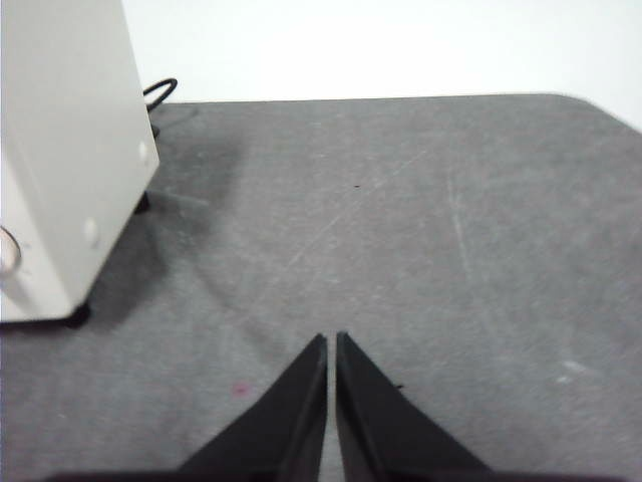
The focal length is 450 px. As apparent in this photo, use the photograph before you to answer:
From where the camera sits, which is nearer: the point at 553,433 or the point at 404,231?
the point at 553,433

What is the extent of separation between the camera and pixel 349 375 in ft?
0.313

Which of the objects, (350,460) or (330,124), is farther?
(330,124)

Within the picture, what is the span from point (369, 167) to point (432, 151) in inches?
3.37

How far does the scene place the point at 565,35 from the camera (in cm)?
64.4

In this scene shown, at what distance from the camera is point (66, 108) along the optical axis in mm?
257

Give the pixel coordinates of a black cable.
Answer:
(173, 83)

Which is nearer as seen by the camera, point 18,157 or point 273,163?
point 18,157

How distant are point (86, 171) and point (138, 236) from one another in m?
0.107

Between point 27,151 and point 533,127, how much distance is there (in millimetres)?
556

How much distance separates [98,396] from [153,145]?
235 mm

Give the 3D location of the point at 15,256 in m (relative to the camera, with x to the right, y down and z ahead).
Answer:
(-0.161, 0.009, 0.233)

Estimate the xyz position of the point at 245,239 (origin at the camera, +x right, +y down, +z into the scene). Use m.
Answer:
(-0.069, 0.000, 0.374)

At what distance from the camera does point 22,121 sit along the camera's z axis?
21.6 centimetres

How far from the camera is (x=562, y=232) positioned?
0.379 metres

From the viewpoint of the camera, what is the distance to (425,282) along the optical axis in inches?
12.83

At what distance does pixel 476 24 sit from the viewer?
24.92 inches

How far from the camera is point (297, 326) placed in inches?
11.42
